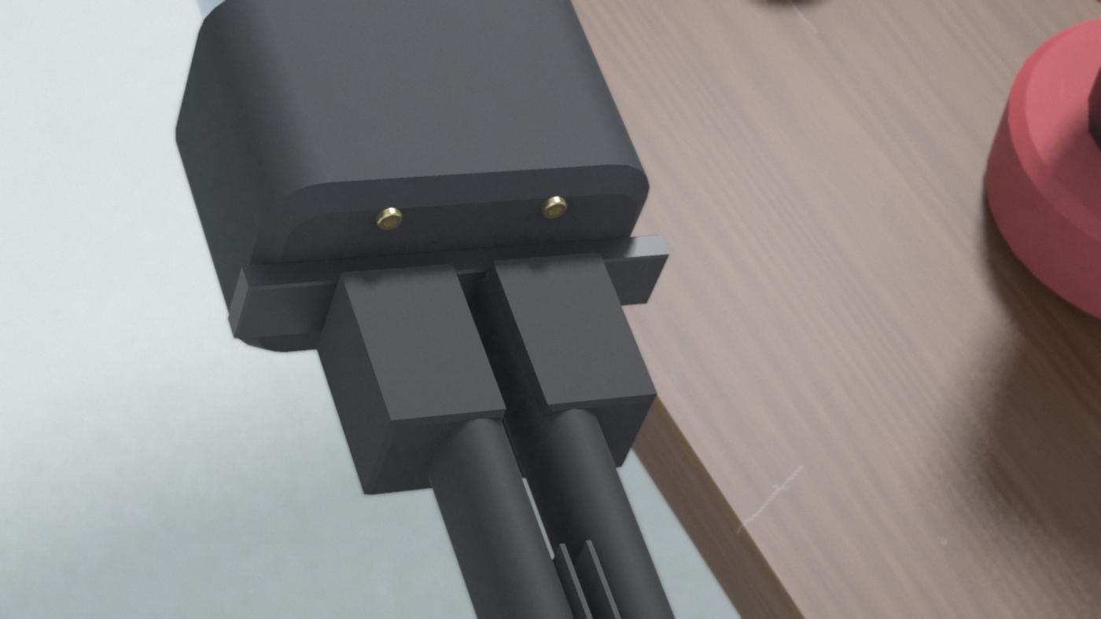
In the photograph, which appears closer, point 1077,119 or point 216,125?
point 216,125

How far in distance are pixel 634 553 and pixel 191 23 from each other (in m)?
1.682

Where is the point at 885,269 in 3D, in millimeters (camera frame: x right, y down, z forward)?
(96, -11, 781)

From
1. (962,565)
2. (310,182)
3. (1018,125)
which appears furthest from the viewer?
(1018,125)

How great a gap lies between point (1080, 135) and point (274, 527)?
3.693 ft

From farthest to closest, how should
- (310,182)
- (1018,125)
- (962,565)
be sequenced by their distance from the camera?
(1018,125)
(962,565)
(310,182)

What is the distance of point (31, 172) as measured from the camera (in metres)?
2.009

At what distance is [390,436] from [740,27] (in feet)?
1.207

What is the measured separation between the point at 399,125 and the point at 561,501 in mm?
80

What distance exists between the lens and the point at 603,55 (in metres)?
0.823

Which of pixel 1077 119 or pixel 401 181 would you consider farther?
pixel 1077 119

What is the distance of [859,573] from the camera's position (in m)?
0.712

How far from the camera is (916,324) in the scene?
769mm

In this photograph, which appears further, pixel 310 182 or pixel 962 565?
pixel 962 565

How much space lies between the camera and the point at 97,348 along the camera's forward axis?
1.911 metres

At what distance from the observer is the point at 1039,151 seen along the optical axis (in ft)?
2.525

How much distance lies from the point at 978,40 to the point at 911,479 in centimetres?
17.6

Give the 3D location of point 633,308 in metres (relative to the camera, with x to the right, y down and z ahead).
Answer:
(0.023, 0.000, 0.761)

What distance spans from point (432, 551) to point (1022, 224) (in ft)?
3.592

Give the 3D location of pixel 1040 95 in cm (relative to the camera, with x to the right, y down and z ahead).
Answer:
(14.0, -6.1, 78.4)

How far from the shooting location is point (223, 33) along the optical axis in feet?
1.749

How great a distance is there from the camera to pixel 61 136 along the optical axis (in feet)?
6.676

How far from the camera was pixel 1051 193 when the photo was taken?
763 mm
